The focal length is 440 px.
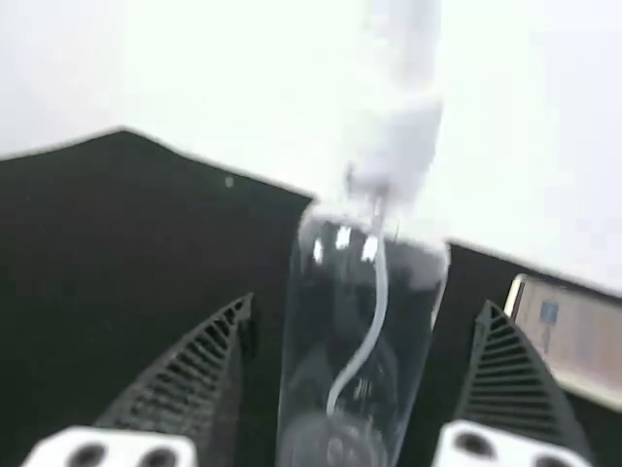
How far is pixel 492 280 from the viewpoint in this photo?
0.266 metres

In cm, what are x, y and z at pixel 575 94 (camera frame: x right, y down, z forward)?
(17.1, -8.4, 27.9)

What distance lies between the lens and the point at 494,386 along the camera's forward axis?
92 millimetres

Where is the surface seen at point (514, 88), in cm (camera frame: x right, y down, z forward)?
(14.1, -9.4, 29.8)

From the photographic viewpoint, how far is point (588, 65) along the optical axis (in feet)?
0.887

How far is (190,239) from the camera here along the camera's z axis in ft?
0.897

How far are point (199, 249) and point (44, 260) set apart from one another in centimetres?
8.2

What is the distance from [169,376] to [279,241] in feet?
0.624

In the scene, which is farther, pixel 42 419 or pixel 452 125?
pixel 452 125

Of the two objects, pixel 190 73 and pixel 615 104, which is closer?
pixel 615 104

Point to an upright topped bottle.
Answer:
[390, 330]

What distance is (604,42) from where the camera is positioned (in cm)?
26.2

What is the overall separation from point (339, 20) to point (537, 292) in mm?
242

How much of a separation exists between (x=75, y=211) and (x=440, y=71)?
0.270m

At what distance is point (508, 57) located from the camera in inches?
11.59

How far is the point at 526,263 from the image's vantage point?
0.990 ft

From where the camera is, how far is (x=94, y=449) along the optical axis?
0.073m

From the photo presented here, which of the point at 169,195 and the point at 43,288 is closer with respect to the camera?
the point at 43,288
